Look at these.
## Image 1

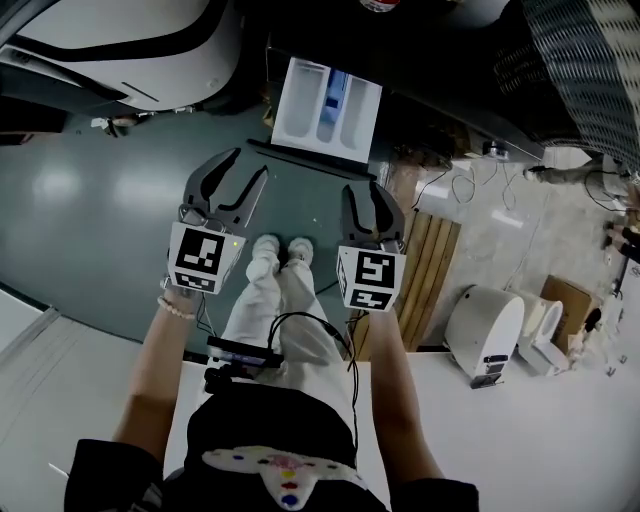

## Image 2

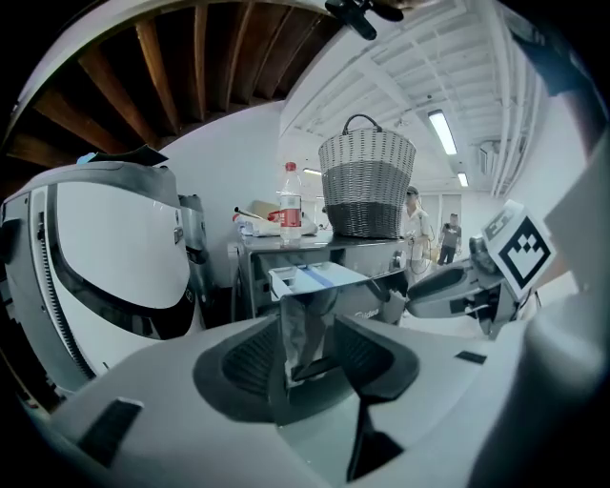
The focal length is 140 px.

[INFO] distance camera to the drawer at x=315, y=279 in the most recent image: 266 mm
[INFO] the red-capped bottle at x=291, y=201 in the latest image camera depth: 388 mm
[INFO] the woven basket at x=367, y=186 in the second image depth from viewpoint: 479 mm
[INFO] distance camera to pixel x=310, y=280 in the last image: 267 mm
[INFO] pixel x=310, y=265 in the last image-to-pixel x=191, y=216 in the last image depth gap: 524 mm
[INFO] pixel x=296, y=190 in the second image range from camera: 395 mm
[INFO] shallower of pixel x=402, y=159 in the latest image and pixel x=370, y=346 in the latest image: Pixel x=370, y=346 in the latest image
